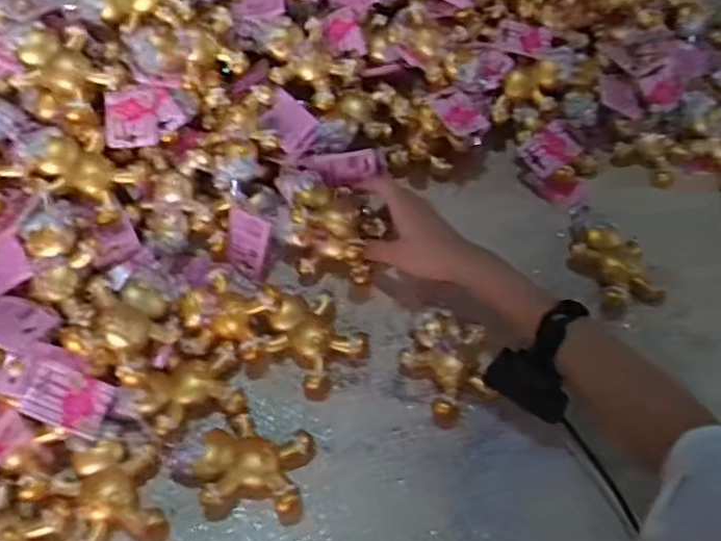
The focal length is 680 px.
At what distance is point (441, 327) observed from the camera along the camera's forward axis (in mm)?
613

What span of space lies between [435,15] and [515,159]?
182 mm

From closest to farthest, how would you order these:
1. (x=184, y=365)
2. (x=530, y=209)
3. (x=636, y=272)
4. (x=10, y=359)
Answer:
(x=10, y=359) < (x=184, y=365) < (x=636, y=272) < (x=530, y=209)

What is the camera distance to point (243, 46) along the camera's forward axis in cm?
71.0

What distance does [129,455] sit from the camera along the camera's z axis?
55.4 cm

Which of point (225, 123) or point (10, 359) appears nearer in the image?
point (10, 359)

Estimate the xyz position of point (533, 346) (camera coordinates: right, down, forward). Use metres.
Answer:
(0.144, 0.064, 0.565)

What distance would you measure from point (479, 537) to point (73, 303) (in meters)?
0.39

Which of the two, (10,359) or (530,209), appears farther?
(530,209)

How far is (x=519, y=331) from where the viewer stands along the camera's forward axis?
0.57 meters

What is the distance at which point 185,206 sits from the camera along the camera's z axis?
2.142ft

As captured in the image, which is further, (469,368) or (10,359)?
(469,368)

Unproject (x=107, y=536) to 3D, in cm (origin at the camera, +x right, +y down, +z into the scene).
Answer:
(-19.5, 20.5, 52.3)

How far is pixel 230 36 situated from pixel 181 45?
0.226 ft

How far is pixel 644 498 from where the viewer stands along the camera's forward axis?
1.763 feet

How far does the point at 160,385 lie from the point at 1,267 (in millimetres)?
167

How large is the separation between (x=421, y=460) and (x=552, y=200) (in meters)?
0.31

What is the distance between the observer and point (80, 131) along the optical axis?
629 millimetres

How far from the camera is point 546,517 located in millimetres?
559

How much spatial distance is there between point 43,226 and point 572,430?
478mm

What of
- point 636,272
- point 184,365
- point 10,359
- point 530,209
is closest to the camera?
point 10,359

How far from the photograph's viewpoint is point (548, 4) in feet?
2.49

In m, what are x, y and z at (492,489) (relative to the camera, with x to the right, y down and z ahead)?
(0.112, 0.186, 0.574)
